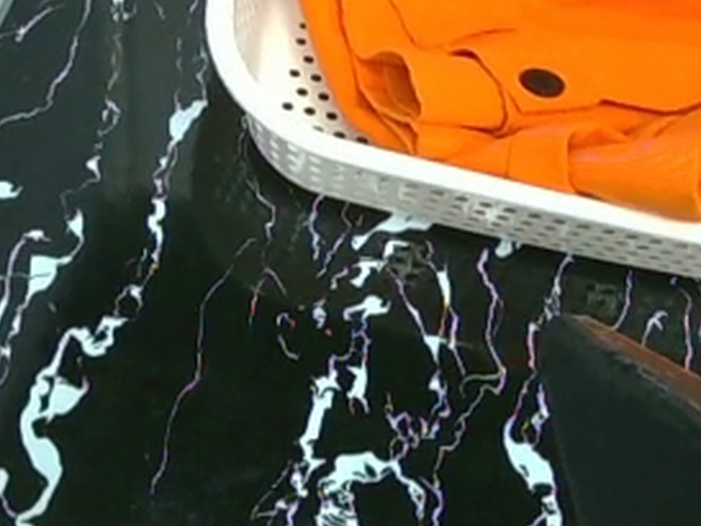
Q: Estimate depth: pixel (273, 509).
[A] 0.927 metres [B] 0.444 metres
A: B
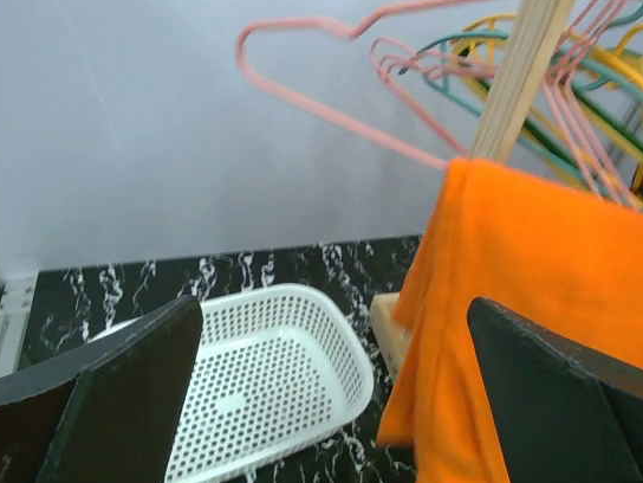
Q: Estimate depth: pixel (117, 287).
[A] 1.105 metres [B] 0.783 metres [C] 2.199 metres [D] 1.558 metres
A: B
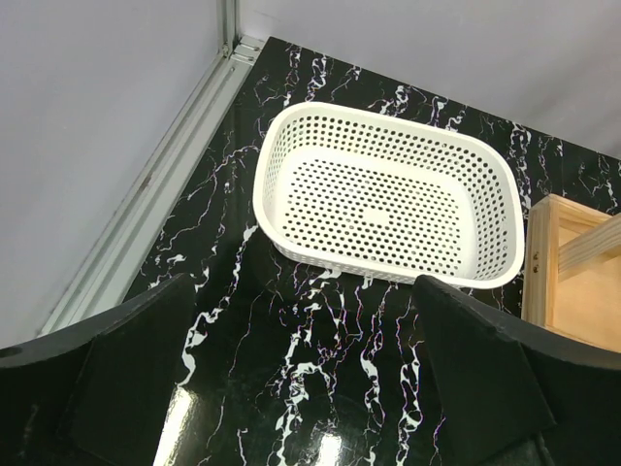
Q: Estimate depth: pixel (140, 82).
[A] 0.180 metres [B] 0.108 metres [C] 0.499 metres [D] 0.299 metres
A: C
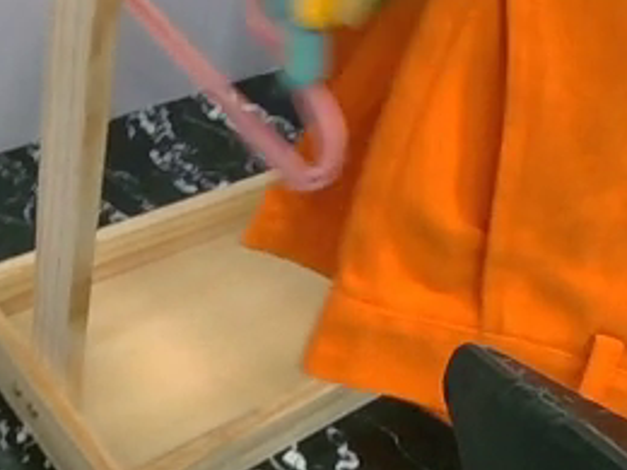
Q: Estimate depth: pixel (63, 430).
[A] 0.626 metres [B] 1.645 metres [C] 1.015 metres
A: A
